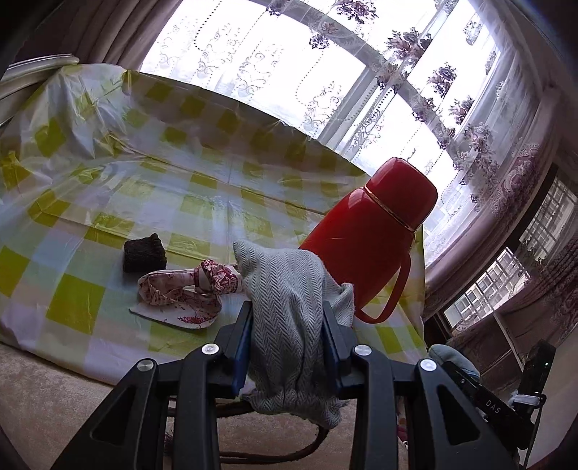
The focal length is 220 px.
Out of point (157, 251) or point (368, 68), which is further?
point (368, 68)

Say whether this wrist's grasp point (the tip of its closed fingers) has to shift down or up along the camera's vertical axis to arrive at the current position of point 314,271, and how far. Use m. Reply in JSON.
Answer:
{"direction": "up", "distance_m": 0.023}

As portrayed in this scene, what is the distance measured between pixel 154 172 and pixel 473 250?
1.49 m

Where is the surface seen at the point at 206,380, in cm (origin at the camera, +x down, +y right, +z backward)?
(4.3, -2.5, -6.0)

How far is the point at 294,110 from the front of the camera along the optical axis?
64.0 centimetres

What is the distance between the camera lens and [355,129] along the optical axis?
67.4 centimetres

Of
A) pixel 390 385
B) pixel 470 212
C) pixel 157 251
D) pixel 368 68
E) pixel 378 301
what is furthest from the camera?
pixel 470 212

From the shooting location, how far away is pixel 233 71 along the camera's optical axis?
0.51 meters

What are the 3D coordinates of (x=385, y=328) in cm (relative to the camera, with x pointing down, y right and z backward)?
(14.5, 18.4, -35.9)

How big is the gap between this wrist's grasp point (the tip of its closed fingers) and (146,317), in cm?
14.1

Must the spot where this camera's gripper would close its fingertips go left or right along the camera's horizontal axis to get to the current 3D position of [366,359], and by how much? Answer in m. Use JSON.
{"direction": "right", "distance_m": 0.029}

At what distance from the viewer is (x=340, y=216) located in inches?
10.50

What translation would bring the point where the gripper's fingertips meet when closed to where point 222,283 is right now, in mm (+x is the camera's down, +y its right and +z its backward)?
(-4, -56, -64)

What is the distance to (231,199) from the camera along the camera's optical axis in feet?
1.37

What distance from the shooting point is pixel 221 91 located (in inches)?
21.54

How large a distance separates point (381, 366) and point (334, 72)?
809 mm

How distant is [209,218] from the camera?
0.34m

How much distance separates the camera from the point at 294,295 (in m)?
0.10

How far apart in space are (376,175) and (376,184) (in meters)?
0.02

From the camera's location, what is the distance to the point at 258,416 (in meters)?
0.16

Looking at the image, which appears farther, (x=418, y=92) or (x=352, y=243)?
(x=418, y=92)

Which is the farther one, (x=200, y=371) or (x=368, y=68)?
(x=368, y=68)

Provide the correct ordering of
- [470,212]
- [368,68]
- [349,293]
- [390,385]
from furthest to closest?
[470,212] > [368,68] > [349,293] > [390,385]

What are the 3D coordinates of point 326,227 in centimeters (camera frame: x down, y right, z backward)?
(-2.8, 5.3, -28.2)

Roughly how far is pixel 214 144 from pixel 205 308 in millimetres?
447

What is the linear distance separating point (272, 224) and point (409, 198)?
261mm

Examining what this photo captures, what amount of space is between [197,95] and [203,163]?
8.42 inches
